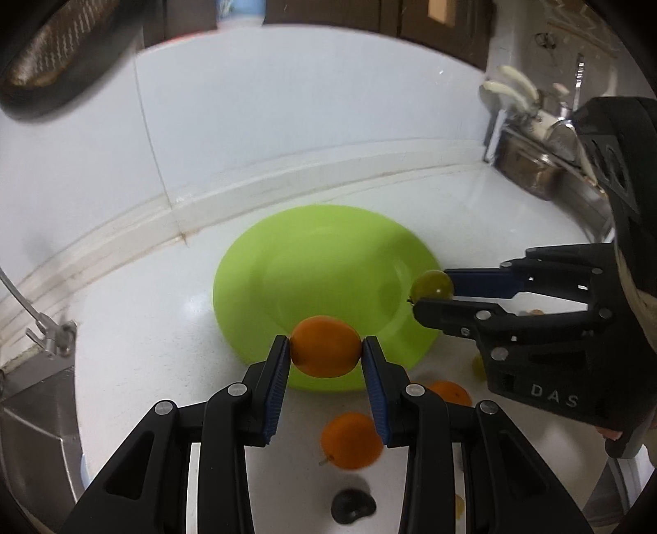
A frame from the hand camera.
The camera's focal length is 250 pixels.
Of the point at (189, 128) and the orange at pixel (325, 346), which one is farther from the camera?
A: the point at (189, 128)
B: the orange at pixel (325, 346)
A
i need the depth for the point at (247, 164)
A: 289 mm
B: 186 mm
A
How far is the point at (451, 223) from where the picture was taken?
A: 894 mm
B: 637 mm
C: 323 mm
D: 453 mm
C
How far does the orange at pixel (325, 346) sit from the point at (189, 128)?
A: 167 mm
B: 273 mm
B
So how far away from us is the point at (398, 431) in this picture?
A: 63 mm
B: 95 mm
A
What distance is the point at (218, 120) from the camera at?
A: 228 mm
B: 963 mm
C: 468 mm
A
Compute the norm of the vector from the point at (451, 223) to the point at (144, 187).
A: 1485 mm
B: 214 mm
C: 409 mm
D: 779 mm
C
